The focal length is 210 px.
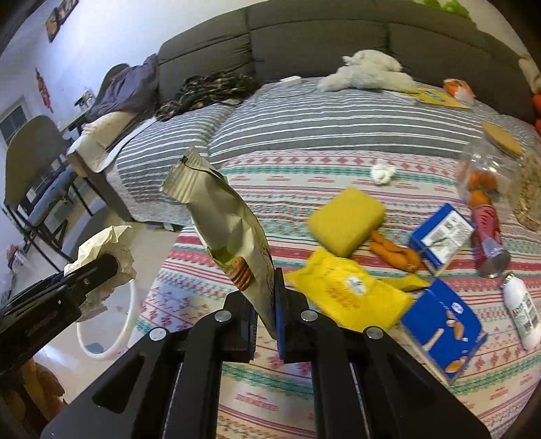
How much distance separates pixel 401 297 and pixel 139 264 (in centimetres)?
87.4

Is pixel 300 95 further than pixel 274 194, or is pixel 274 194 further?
pixel 300 95

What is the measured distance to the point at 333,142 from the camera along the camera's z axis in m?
0.373

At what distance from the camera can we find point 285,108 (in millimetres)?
432

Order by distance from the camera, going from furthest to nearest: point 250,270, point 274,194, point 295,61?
point 295,61 > point 274,194 > point 250,270

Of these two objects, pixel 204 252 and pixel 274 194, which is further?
pixel 274 194

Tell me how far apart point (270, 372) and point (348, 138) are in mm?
390

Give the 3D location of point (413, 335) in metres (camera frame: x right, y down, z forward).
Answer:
(0.132, 0.105, 0.138)

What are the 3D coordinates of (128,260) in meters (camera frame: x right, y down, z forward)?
(-0.119, 0.034, 0.145)

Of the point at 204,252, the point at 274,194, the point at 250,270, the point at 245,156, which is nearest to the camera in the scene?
the point at 250,270

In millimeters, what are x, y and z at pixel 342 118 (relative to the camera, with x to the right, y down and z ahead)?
(143, -200, 367)

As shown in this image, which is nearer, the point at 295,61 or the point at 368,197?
the point at 368,197

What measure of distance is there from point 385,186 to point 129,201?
86.0cm

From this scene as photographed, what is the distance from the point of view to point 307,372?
15.5 cm

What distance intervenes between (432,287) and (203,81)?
923 millimetres

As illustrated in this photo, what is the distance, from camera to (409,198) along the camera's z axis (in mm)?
264

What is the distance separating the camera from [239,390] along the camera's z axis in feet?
0.498

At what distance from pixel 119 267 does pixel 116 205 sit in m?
0.945

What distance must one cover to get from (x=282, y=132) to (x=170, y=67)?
0.887m

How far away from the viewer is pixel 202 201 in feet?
0.220

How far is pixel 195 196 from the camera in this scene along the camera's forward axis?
0.065m

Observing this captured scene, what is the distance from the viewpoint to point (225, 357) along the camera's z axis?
0.210 ft

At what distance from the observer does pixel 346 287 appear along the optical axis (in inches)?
7.79
